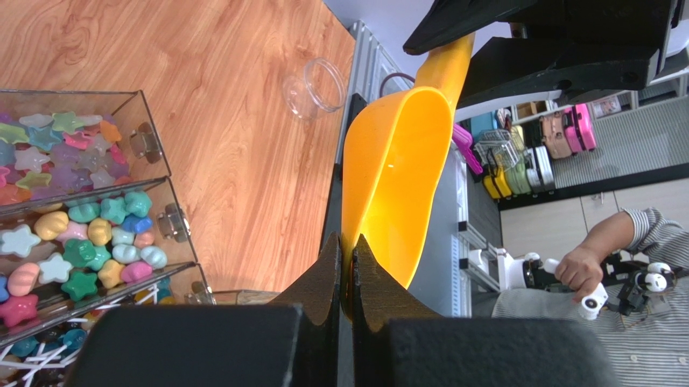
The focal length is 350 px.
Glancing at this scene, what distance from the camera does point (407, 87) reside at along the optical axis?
92.2 cm

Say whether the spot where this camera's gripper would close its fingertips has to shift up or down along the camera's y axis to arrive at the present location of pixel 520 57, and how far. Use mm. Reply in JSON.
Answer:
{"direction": "up", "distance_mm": 105}

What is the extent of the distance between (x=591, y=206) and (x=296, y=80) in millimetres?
3903

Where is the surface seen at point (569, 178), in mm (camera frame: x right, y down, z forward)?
(2298, -190, 3615)

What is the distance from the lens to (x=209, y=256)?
0.389 metres

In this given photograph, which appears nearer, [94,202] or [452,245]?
[94,202]

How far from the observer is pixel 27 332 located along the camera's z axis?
22.2cm

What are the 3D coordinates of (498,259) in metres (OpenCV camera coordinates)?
(0.466, 0.197, 1.087)

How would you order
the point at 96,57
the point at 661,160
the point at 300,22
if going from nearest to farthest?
1. the point at 96,57
2. the point at 300,22
3. the point at 661,160

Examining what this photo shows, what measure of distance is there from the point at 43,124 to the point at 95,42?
0.113 m

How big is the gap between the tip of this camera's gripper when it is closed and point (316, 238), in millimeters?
388

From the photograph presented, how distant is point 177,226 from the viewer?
31.8 cm

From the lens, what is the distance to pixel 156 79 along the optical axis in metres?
0.383

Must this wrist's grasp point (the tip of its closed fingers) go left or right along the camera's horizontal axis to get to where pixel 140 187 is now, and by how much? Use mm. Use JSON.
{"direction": "left", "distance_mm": 186}

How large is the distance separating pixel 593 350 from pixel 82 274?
0.351 meters

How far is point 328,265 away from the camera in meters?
0.107

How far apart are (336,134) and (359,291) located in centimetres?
55.7

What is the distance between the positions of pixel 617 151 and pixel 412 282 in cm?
372.7

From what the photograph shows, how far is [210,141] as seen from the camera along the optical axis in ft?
1.383

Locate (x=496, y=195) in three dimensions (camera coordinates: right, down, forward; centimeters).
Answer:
(173.9, -1.2, 413.2)

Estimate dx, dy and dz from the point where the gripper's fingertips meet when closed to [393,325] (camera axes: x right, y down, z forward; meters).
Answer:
(0.005, -0.006, -0.115)

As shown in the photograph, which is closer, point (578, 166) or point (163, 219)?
point (163, 219)

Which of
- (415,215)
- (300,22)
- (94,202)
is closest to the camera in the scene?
(415,215)

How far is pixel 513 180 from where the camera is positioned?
3950 mm

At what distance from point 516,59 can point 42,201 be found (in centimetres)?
33.4

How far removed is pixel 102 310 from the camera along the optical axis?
0.281m
